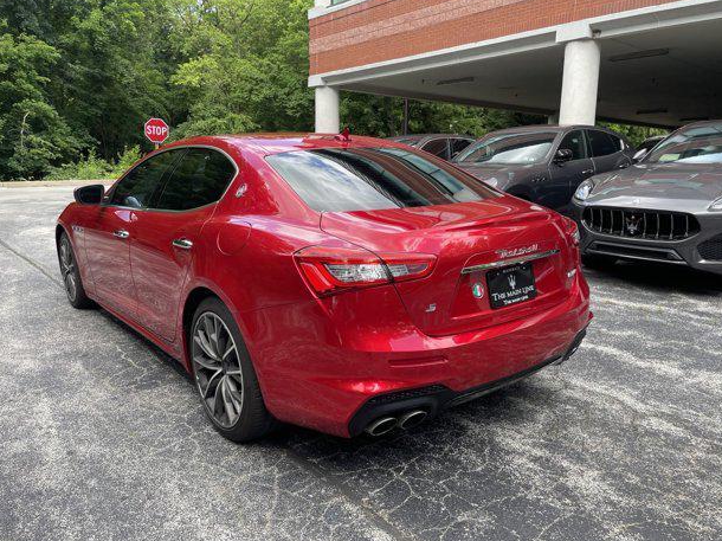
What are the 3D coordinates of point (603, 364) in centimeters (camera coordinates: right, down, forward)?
(164, 63, 388)

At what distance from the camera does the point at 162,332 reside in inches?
136

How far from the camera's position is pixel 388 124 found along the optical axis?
33795 millimetres

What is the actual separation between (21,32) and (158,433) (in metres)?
39.0

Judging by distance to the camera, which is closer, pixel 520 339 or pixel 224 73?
pixel 520 339

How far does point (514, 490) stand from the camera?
2.45 metres

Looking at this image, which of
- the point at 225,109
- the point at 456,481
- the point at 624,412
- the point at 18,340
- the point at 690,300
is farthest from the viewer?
the point at 225,109

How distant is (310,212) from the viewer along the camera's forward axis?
103 inches

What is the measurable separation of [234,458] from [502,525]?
1.26m

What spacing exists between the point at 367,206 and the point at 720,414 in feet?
7.41

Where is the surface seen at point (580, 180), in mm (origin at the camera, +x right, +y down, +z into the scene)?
(3201, -1313, 8322)

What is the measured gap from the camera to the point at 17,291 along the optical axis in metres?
5.92

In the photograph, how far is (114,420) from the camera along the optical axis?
10.1 feet

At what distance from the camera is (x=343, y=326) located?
2.26m

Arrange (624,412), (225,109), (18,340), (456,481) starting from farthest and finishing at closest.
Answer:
(225,109) → (18,340) → (624,412) → (456,481)

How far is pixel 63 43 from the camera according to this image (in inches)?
1348

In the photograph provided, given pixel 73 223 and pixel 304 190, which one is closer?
pixel 304 190

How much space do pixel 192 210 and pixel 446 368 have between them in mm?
1722

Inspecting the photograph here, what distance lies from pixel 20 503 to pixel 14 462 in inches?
15.3

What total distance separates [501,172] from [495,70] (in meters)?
11.8

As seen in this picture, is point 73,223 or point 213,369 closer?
point 213,369

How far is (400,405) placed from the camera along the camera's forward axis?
229 cm

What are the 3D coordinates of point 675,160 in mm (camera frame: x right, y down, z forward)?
(3629, -1272, 6599)
